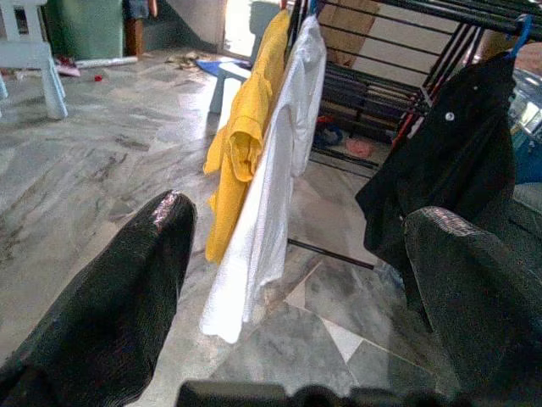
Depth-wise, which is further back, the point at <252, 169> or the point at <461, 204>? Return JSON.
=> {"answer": "point at <461, 204>"}
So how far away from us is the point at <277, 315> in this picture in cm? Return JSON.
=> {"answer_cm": 101.3}
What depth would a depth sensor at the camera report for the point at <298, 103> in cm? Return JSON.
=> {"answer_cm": 51.1}
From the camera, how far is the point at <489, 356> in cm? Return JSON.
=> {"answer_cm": 6.7}
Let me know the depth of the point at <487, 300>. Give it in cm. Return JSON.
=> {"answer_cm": 6.8}
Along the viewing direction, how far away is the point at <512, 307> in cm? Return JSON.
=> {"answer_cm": 6.2}
